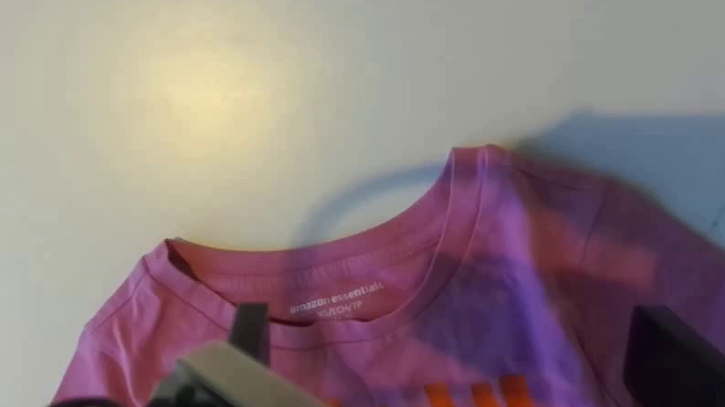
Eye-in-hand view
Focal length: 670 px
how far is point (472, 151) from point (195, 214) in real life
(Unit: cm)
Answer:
about 13.1 centimeters
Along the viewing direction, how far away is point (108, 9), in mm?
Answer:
about 305 millimeters
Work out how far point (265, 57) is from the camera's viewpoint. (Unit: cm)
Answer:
about 30.3 centimeters
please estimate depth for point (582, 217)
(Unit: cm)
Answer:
about 29.7 centimeters
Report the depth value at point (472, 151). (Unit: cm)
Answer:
about 29.5 centimeters
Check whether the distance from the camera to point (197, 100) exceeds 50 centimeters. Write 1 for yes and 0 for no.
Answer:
0
